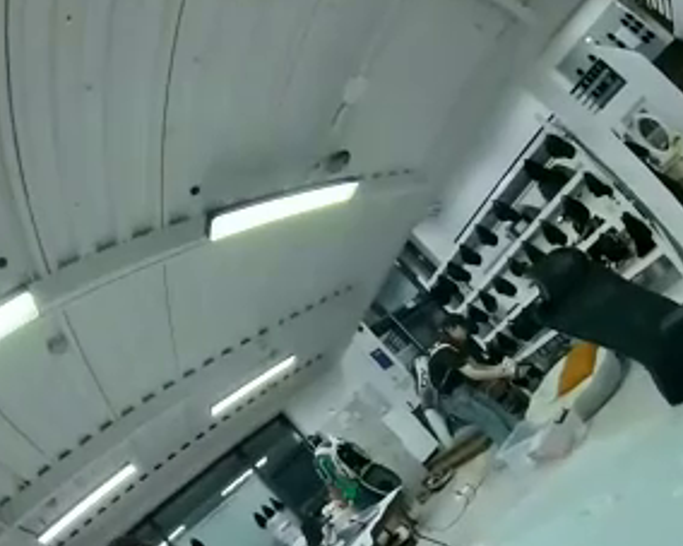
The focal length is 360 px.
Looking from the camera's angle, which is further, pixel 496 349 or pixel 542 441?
pixel 496 349

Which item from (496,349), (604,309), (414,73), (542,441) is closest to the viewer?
(604,309)

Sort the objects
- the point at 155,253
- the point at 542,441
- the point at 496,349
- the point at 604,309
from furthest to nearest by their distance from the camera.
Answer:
the point at 496,349 > the point at 155,253 > the point at 542,441 > the point at 604,309

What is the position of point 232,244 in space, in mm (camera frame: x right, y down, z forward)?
(-858, -239, 3070)

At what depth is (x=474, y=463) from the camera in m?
3.586

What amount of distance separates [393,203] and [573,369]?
8.845 feet

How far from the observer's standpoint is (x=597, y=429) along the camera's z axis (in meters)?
1.813

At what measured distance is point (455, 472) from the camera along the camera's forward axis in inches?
152.61

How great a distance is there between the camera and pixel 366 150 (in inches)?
130.30

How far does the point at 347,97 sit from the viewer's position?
2.312m

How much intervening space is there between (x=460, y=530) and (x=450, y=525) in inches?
11.07

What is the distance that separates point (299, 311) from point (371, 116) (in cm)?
250.5

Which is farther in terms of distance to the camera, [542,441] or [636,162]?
[636,162]

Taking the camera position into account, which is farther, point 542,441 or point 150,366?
point 150,366

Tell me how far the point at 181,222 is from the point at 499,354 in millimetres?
2960

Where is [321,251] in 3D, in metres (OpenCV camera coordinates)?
(-0.215, -0.227, 4.068)

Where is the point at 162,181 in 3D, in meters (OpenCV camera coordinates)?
(-1.052, -0.556, 2.256)

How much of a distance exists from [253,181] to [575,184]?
2.333m

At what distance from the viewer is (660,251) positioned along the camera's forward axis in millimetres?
2029

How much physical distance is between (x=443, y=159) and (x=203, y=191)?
245.9 centimetres

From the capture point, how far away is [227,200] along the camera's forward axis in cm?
273.5

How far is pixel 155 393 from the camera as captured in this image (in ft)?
11.818

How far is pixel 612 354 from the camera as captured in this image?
2227 mm
